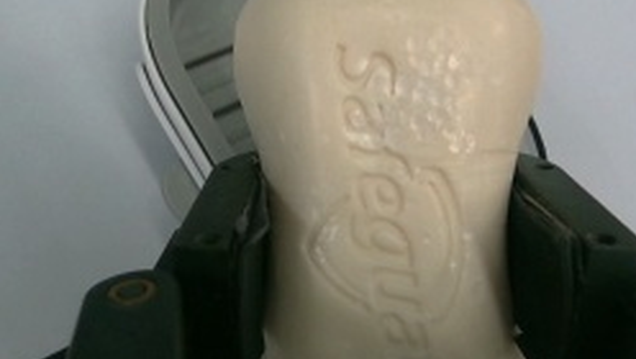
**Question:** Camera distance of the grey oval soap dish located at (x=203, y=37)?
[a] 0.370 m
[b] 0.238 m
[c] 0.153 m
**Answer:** c

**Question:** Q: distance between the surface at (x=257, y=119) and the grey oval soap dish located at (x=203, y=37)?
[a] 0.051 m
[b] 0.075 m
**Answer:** b

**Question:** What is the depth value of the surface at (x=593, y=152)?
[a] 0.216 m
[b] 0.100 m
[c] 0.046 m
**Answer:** a

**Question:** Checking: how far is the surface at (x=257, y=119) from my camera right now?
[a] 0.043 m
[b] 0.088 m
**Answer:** b

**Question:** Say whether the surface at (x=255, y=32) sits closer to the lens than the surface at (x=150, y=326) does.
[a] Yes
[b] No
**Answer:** b

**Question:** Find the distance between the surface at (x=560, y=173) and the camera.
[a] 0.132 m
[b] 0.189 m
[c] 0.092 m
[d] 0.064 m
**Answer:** c

